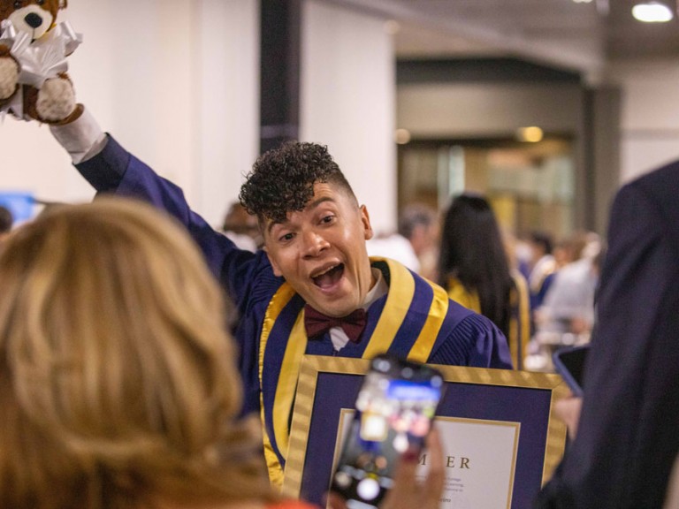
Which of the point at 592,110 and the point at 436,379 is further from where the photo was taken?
the point at 592,110

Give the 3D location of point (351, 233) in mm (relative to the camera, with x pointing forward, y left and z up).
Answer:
(2412, -28, 49)

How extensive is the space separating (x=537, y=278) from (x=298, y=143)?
9.57m

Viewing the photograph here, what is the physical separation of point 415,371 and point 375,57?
9.46 metres

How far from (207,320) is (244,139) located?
785cm

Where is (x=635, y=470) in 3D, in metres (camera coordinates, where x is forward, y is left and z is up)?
(1.36, -0.39, -0.29)

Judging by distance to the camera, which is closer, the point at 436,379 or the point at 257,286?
the point at 436,379

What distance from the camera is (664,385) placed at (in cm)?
134

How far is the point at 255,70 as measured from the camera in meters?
8.88

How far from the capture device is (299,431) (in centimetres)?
208

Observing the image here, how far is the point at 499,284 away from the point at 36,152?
3861mm

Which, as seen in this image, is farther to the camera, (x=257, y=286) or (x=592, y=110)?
(x=592, y=110)

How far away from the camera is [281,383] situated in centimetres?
238

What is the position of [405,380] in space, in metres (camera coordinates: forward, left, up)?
(1.46, -0.09, -0.18)

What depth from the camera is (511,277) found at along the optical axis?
14.9ft

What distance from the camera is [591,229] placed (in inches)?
671

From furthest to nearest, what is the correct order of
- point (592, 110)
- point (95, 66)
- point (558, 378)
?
point (592, 110) → point (95, 66) → point (558, 378)

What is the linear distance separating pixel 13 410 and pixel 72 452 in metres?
0.09

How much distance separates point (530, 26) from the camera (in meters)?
13.1

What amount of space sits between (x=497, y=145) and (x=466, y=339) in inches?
589

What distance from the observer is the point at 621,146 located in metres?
16.9

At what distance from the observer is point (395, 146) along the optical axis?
1700 centimetres

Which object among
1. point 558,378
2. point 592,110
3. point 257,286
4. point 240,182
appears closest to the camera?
point 558,378
